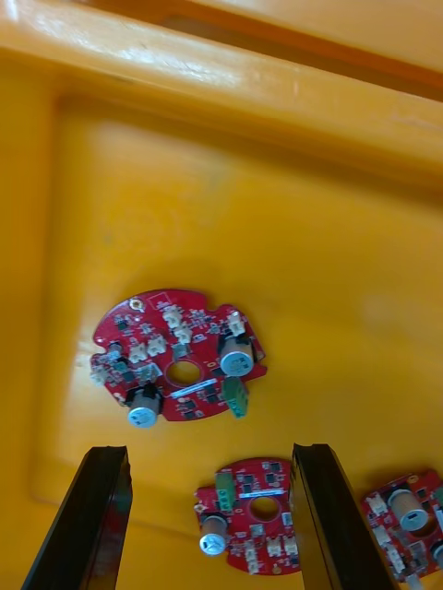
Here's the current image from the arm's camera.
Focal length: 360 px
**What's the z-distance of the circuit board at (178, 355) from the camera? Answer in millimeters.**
191 mm

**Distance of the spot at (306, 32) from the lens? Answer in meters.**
0.148 m

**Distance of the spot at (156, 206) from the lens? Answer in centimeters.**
17.6 cm

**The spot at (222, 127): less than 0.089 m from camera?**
no

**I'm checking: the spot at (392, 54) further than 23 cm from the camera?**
no

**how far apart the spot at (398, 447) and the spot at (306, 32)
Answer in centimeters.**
22.5 cm

